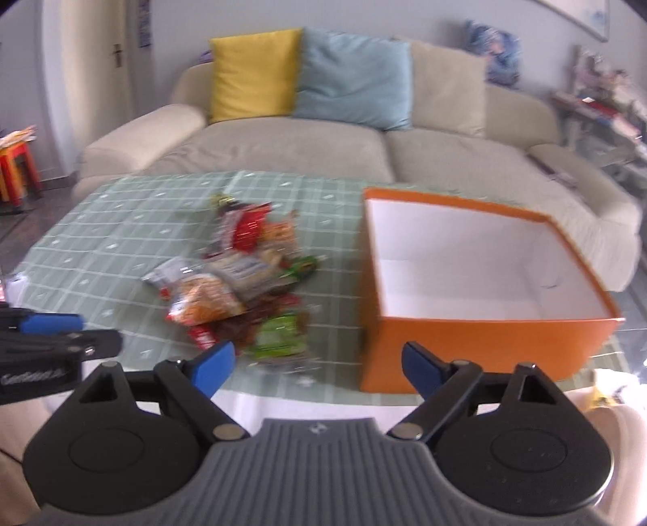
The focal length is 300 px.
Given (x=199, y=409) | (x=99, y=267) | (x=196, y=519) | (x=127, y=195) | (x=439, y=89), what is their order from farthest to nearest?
1. (x=439, y=89)
2. (x=127, y=195)
3. (x=99, y=267)
4. (x=199, y=409)
5. (x=196, y=519)

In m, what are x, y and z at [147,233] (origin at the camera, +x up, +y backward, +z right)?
(0.073, -0.492, -0.317)

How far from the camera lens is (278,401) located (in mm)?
277

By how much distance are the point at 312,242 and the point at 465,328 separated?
30.4 centimetres

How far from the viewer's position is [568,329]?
8.36 inches

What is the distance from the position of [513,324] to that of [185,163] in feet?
2.738

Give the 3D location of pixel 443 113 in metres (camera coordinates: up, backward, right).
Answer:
(0.631, -1.011, 0.491)

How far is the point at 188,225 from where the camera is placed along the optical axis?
0.508 m

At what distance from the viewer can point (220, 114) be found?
1.098 meters

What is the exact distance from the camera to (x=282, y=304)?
0.362m

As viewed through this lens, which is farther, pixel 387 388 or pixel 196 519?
pixel 387 388

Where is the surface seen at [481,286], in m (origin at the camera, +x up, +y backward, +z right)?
(-0.020, -0.404, 0.239)

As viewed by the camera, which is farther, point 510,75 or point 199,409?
point 510,75

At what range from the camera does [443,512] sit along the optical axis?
3.2cm

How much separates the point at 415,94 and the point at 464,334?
3.609 feet

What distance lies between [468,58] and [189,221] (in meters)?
1.276

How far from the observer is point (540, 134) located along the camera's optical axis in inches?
42.72

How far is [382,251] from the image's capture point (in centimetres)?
43.1

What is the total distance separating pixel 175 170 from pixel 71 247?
1.231 ft

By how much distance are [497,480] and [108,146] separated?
43.84 inches

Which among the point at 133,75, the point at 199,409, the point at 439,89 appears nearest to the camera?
the point at 199,409

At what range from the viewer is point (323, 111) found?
1.006 m
